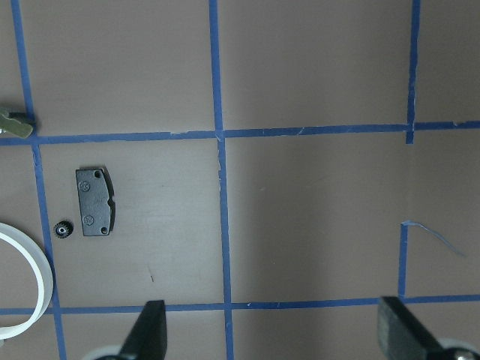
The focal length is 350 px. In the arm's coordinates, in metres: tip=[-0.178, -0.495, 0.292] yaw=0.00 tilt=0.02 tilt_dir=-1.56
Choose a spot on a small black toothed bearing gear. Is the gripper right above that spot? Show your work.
Small black toothed bearing gear: pixel (62, 230)
Spot straight below the gripper: (253, 195)
Offset right in the image: about -0.254 m
Offset up in the image: about -0.040 m
Image right, in the arm's axes = (cos(yaw), sin(yaw)) = (cos(0.00), sin(0.00)) = (1.000, 0.000)
Image up, in the arm's axes = (-sin(yaw), cos(yaw)) = (0.000, 1.000)
Move = offset right * image right + offset up * image up = -0.254 * (1.000, 0.000) + (-0.040) * (0.000, 1.000) = (-0.254, -0.040) m
Target = tip + move = (-0.178, -0.495) + (-0.254, -0.040) = (-0.432, -0.535) m
Distance to move = sqrt((-0.254)^2 + (-0.040)^2) = 0.257 m
Lined up (within 0.02 m)? 0.257 >= 0.02, so no
